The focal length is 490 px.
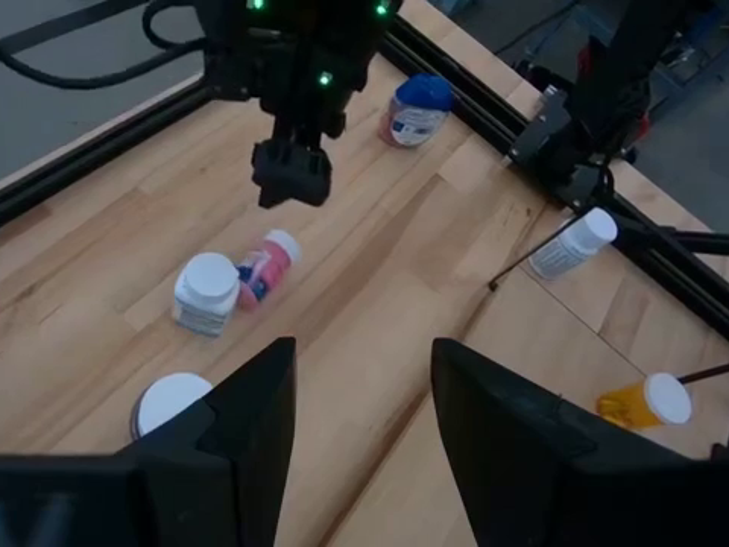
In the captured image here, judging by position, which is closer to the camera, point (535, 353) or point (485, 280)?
point (535, 353)

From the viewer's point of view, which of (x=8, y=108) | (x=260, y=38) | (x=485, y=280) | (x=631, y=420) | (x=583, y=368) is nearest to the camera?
(x=260, y=38)

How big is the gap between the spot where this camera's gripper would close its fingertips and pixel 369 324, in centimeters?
40.1

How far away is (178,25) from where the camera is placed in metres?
1.83

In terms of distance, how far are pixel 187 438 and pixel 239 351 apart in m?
0.40

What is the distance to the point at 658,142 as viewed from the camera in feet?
8.73

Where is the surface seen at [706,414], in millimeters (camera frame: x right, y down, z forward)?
(419, 173, 634)

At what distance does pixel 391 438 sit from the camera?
0.46 meters

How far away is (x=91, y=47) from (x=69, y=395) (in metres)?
1.68

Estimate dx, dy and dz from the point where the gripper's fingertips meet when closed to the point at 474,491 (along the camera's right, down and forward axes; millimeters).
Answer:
(18, 17, -24)

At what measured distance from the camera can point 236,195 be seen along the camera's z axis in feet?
1.71

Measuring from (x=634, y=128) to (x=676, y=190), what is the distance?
7.324 ft

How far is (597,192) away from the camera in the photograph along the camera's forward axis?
27.96 inches

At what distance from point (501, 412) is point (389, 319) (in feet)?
1.46

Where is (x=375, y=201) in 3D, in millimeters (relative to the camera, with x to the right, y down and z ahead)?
(12, -85, 589)

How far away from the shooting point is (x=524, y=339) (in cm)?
51.8

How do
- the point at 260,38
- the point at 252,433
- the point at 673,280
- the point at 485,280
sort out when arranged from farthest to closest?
the point at 673,280
the point at 485,280
the point at 260,38
the point at 252,433

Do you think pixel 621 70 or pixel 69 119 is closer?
pixel 621 70

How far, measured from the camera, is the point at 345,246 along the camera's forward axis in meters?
0.54

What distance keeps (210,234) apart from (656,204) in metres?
0.68

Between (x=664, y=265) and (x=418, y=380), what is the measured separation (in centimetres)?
43.7

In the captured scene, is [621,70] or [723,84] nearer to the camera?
[621,70]

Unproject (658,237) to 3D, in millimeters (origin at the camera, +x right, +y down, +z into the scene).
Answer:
(392, -48, 690)

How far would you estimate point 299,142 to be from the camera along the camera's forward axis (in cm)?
35.0

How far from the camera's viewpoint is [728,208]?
8.514 feet

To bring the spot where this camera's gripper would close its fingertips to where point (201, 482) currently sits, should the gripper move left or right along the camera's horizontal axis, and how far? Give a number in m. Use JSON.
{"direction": "left", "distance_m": 0.016}

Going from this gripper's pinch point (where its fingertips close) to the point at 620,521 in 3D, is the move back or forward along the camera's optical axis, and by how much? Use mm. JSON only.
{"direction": "back", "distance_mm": 57}
